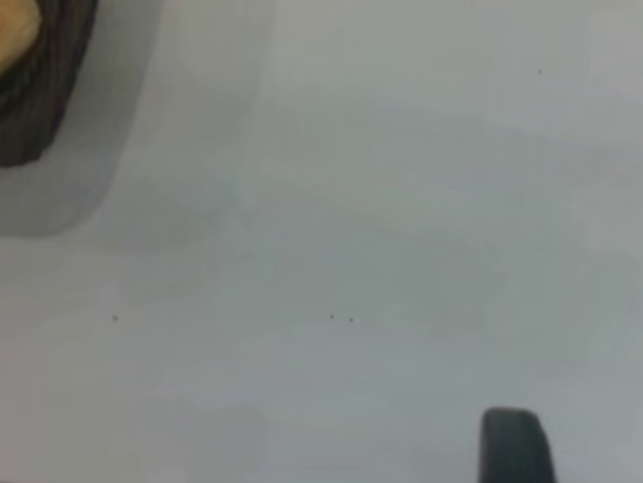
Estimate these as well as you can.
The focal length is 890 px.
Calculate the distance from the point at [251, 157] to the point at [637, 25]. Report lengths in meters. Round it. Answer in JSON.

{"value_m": 0.24}

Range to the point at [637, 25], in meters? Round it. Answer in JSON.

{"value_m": 0.53}

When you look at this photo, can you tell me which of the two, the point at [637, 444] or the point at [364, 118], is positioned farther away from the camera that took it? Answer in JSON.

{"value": "point at [364, 118]"}

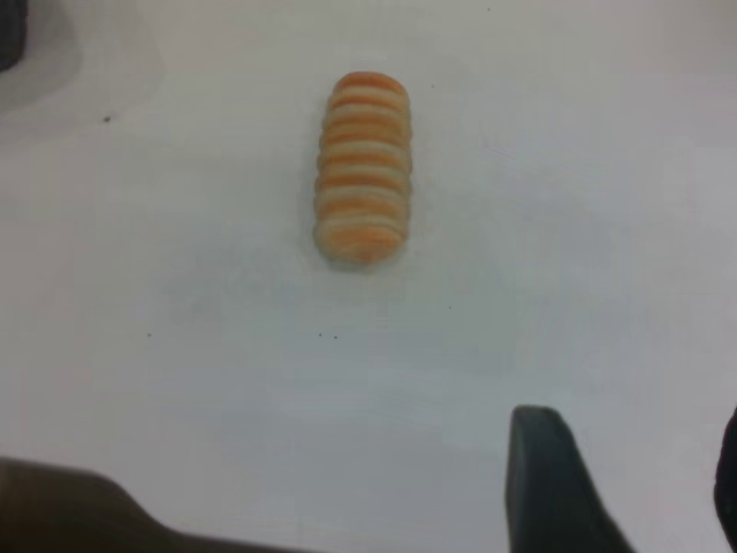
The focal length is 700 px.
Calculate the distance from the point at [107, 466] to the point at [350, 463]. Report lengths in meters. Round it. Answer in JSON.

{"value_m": 0.14}

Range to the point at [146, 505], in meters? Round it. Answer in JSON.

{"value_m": 0.39}

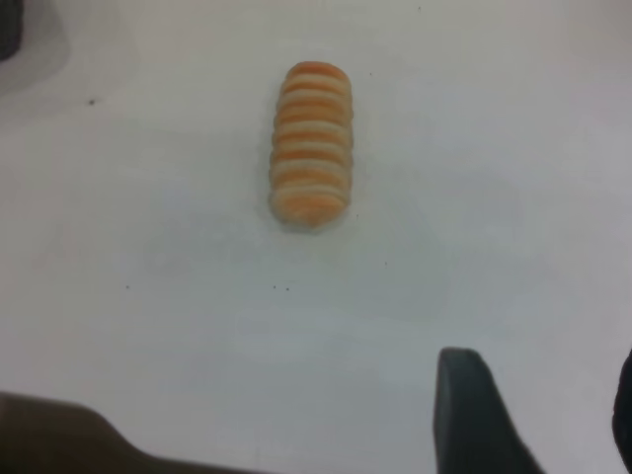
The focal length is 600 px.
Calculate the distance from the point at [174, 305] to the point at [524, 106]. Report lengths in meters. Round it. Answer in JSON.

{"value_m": 0.35}

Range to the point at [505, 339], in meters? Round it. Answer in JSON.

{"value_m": 0.44}

